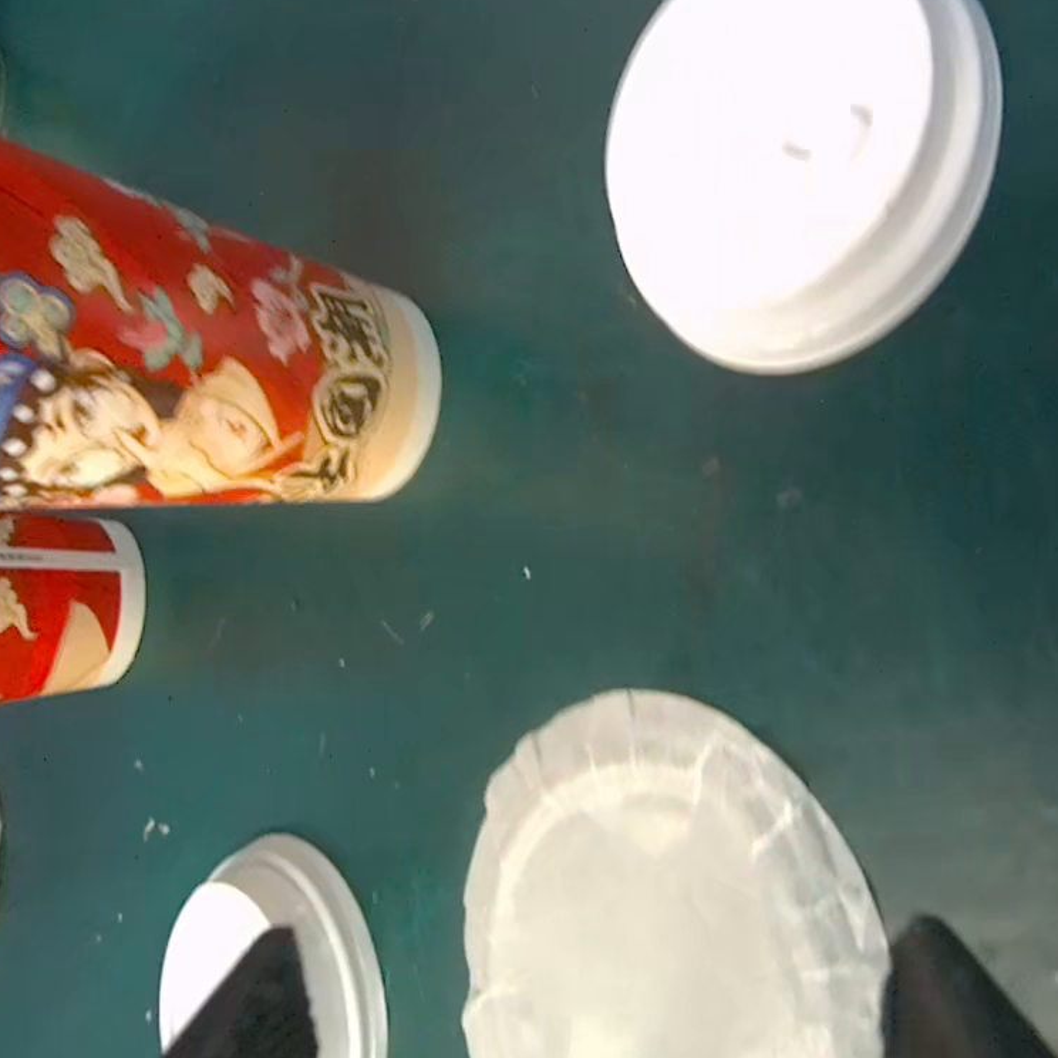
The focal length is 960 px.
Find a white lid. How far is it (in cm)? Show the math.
Position in the image: (809, 95)
Edges: (607, 146), (996, 146)
Apparent size = 996 - 607 = 389 px
Actual size ≈ 8.7 cm
Depth = focal length × actual size / apparent size = 960 × 8.7 / 389 = 21.5 cm
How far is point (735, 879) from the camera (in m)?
0.21
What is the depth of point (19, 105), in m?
0.49
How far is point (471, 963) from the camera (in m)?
0.25
